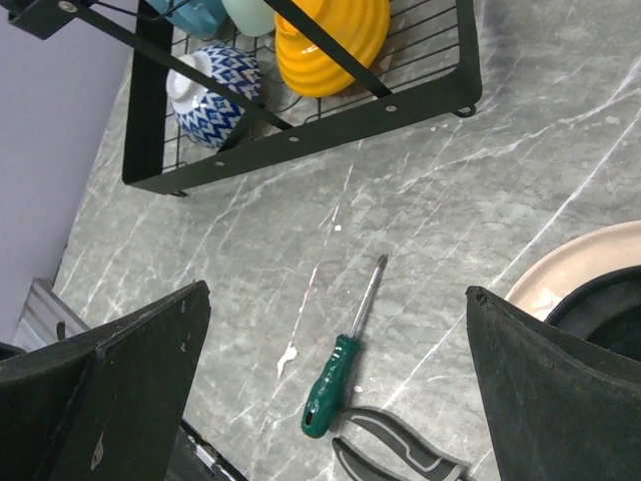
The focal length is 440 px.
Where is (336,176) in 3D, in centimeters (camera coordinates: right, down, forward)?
(1.5, -6.1, 41.7)

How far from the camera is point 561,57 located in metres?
0.31

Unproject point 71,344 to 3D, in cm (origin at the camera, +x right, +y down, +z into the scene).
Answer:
(-5.3, 2.2, 9.5)

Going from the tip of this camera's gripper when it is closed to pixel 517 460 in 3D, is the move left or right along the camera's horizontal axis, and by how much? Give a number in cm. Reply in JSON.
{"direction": "right", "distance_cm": 4.1}

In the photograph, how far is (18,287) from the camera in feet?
2.50

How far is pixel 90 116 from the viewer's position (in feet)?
2.50

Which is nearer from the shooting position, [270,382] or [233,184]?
[270,382]

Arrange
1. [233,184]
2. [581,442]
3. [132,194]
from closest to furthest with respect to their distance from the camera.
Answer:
[581,442] < [233,184] < [132,194]

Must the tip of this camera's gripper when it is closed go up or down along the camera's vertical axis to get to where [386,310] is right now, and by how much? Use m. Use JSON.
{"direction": "down", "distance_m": 0.040}

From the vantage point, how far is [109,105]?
2.558 ft

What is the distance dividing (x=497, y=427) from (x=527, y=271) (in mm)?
196

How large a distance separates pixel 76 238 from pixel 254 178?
39.9 centimetres

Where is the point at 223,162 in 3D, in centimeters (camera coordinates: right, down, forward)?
(-9.5, -7.7, 44.0)

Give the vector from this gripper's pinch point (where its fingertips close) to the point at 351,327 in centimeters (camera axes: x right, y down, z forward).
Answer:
(2.2, 5.7, 22.8)

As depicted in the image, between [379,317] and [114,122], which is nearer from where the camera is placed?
[379,317]

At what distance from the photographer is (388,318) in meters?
0.36

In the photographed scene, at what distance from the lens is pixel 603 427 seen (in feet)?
0.21

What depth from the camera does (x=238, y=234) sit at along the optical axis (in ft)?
1.60

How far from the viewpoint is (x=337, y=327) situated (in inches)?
15.21

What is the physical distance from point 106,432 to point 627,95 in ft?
1.12

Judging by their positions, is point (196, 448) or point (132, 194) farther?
point (132, 194)

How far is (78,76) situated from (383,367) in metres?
0.69

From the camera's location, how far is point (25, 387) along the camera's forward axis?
0.228 feet

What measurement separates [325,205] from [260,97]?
170mm

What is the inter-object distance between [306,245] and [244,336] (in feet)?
0.39

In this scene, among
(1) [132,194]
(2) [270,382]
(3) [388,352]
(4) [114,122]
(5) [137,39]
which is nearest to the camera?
(5) [137,39]

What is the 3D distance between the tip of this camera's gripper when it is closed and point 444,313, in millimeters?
204
